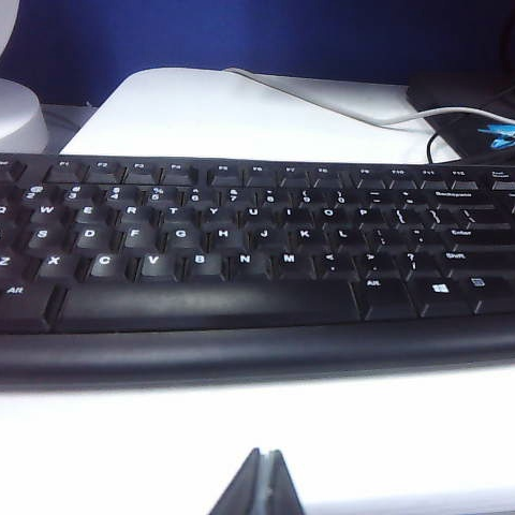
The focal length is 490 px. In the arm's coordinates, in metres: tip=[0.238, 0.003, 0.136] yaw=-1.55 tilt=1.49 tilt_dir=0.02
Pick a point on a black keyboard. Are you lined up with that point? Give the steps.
Black keyboard: pixel (113, 268)
Where the gripper would land if it went straight down: below the picture
Offset right in the picture ≈ -0.071 m
Offset up in the picture ≈ 0.101 m
Picture right, in the arm's axes = (cos(yaw), sin(yaw)) = (cos(-1.55), sin(-1.55)) = (0.021, -1.000)
Picture up, in the arm's axes = (-sin(yaw), cos(yaw)) = (1.000, 0.021)
Move = offset right × picture right + offset up × picture up = -0.071 × (0.021, -1.000) + 0.101 × (1.000, 0.021) = (0.100, 0.073) m
Target = tip + move = (0.238, 0.003) + (0.100, 0.073) = (0.338, 0.076) m
Length of the move = √(0.100² + 0.073²) = 0.124 m
Lined up (within 0.02 m)? 0.124 ≥ 0.02, so no
